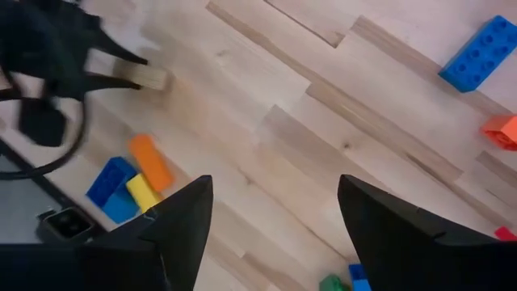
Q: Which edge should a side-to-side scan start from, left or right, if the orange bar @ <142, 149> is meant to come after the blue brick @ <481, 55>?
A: right
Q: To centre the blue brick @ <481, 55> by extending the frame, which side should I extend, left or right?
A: right
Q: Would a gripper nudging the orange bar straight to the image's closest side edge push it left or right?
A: left
